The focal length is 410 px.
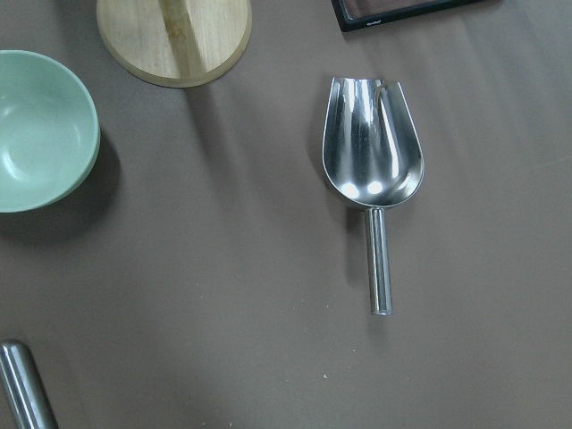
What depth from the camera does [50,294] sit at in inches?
14.66

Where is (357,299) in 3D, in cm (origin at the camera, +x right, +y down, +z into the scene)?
(7.0, 8.5, 40.7)

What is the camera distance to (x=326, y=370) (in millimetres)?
396

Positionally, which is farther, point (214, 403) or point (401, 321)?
point (401, 321)

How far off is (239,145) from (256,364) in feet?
0.693

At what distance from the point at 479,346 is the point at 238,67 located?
373mm

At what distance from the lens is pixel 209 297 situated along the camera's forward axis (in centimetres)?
39.0

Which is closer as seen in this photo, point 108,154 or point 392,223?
point 108,154

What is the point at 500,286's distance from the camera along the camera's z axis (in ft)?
1.401

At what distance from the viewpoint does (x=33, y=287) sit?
0.371 m

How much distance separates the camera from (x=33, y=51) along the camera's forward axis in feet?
1.295

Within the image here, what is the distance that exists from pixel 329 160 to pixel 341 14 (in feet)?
0.540

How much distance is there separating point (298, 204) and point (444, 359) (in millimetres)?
213

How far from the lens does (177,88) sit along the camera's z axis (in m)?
0.408

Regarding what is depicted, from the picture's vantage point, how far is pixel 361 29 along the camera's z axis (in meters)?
0.439

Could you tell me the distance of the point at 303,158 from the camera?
416 mm

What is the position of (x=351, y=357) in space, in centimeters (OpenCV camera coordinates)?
(6.2, 14.0, 40.0)

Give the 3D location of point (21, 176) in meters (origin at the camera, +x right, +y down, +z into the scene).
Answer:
(-0.239, -0.033, 0.371)

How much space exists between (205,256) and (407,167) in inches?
8.22

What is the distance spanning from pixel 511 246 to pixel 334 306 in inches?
7.86

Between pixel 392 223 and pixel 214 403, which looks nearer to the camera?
pixel 214 403
